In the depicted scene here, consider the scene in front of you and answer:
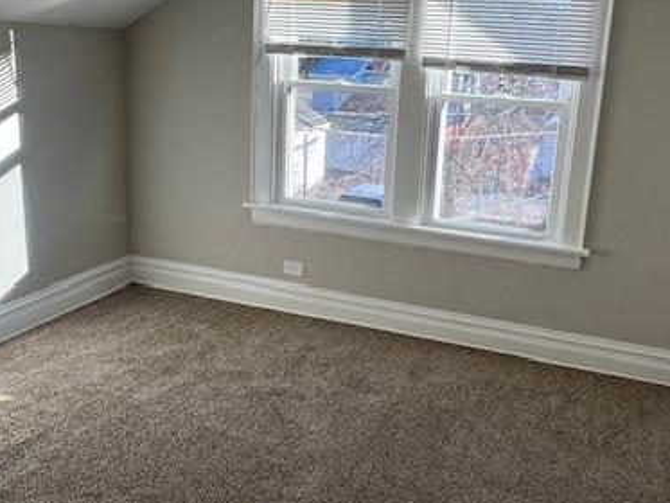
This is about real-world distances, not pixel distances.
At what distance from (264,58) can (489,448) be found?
2217mm

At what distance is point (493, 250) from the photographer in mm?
3321

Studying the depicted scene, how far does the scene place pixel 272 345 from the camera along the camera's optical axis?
11.3 feet

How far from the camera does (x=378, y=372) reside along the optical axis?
10.5 feet

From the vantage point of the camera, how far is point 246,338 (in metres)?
3.53

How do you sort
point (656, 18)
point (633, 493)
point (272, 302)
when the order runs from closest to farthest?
point (633, 493)
point (656, 18)
point (272, 302)

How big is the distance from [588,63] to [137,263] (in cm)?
278

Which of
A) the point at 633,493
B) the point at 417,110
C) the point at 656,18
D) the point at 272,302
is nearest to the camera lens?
the point at 633,493

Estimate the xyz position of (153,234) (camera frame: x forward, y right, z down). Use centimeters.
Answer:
(415, -106, -11)

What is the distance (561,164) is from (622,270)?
567 millimetres

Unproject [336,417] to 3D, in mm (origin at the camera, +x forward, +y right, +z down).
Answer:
(2811, 12, 663)

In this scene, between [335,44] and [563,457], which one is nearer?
[563,457]

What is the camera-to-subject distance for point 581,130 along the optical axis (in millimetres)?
3036

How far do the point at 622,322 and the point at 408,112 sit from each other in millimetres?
1431

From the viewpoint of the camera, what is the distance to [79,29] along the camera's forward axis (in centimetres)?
359

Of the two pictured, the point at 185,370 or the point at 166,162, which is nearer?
the point at 185,370

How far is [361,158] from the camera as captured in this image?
11.8ft

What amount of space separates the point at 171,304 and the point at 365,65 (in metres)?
1.71

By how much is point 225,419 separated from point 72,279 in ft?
5.04

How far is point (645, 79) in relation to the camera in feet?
9.41

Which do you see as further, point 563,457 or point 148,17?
point 148,17

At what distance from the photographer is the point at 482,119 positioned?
10.8 feet

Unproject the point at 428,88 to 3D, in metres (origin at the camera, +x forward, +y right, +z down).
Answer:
(3.29, 0.46, -0.79)
